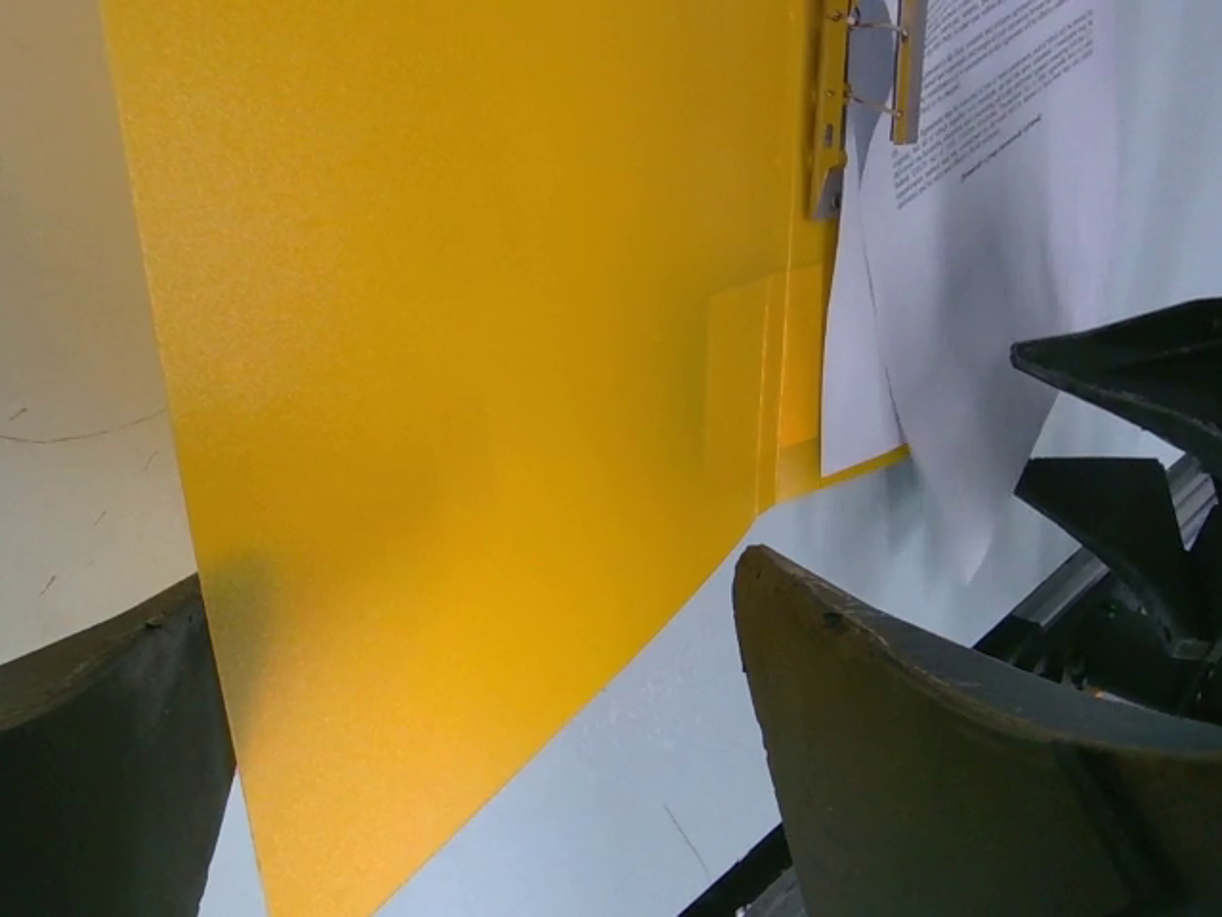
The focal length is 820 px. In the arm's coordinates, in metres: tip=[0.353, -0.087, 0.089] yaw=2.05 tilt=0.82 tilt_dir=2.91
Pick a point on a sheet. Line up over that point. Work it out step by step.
Sheet: pixel (991, 199)
Spot straight below the gripper: (384, 500)
Offset right in the picture: about 0.328 m
Offset up in the picture: about 0.070 m
Picture right, in the arm's axes = (cos(yaw), sin(yaw)) = (cos(2.05), sin(2.05)) = (-0.461, 0.887)
Picture up, in the arm's axes = (-sin(yaw), cos(yaw)) = (-0.887, -0.461)
Move = offset right * picture right + offset up * picture up = 0.328 * (-0.461, 0.887) + 0.070 * (-0.887, -0.461) = (-0.213, 0.259) m
New position = tip + move = (0.353, -0.087) + (-0.213, 0.259) = (0.140, 0.172) m
Length of the move = sqrt((-0.213)^2 + 0.259^2) = 0.335 m
Lined up already (within 0.02 m)? 0.335 >= 0.02, so no
